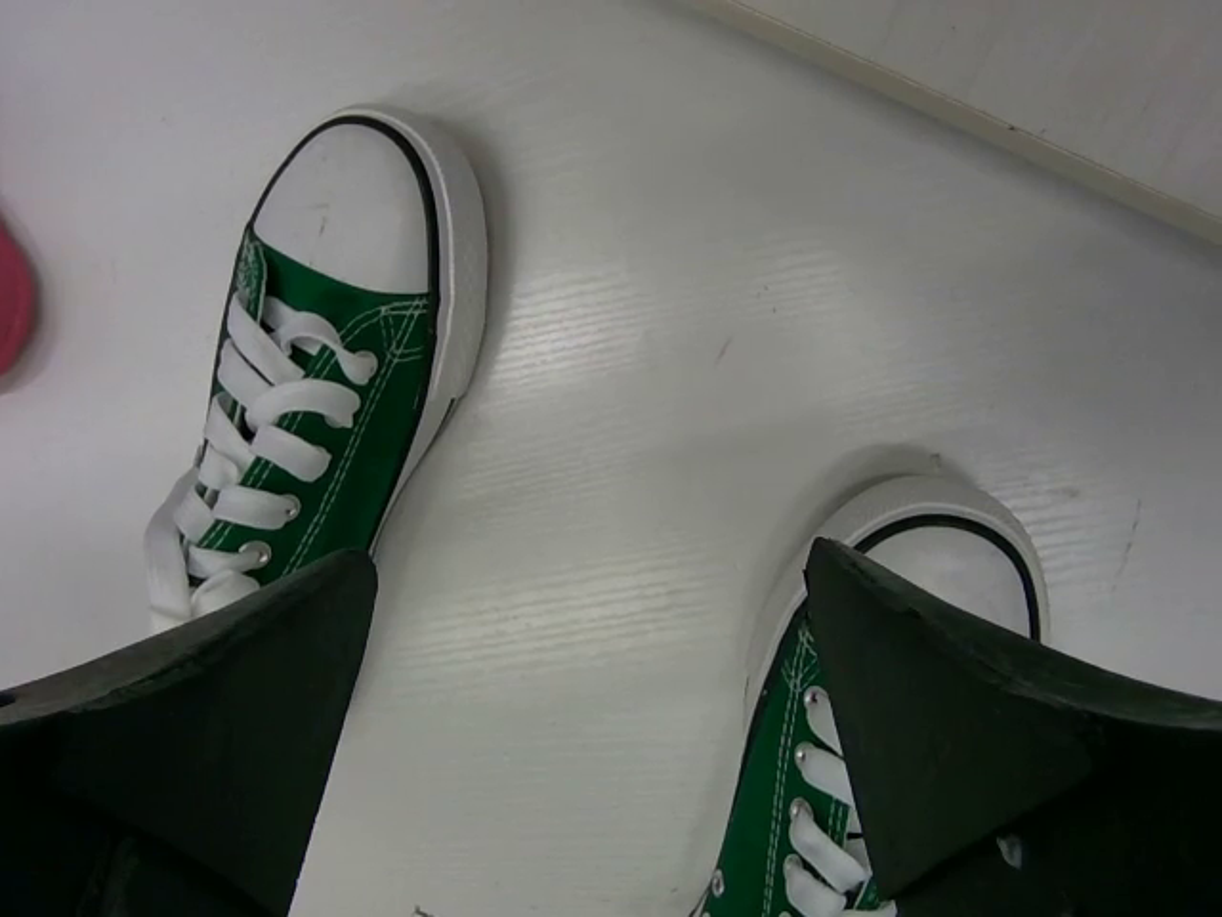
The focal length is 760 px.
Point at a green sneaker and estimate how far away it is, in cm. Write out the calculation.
Pixel: (354, 316)
Opposite edges: (218, 351), (439, 424)
Apparent size = √((439 - 218)² + (424 - 351)²) = 233 px
Physical size ≈ 7.5 cm
Depth = focal length · physical size / apparent size = 760 · 7.5 / 233 = 24.5 cm
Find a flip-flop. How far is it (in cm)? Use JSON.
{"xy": [14, 268], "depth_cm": 30.3}
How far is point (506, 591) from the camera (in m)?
0.299
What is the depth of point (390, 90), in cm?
27.1
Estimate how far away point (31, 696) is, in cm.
7.8
